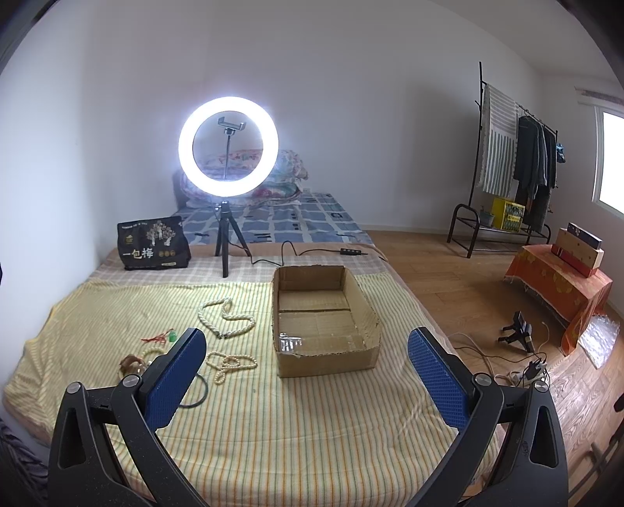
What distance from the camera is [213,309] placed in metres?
0.493

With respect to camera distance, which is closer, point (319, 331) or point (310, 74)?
point (319, 331)

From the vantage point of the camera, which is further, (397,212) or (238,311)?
(397,212)

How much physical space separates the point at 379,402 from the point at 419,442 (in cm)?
9.3

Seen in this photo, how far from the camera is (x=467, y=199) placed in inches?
76.76

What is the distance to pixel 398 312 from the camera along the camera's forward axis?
503mm

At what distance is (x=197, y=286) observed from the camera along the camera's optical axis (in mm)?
562

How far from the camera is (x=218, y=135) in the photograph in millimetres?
1530

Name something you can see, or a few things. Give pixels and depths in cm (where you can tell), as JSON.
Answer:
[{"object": "cable", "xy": [351, 251]}, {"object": "clothes rack", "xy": [515, 156]}, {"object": "orange-covered stand", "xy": [558, 281]}, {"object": "empty cardboard box", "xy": [324, 318], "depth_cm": 48.3}]

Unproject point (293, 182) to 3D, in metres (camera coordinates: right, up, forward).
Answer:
(-0.081, 0.442, 1.330)

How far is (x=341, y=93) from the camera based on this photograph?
149.1cm

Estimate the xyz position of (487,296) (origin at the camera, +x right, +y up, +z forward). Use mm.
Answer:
(1088, -224, 1135)

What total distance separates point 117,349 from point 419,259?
66.95 inches

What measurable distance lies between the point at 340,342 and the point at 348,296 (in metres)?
0.137

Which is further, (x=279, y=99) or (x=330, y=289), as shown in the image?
(x=279, y=99)

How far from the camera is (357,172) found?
179.9 cm

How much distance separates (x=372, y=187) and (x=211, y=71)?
1.614 m

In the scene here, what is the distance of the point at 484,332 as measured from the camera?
865 mm
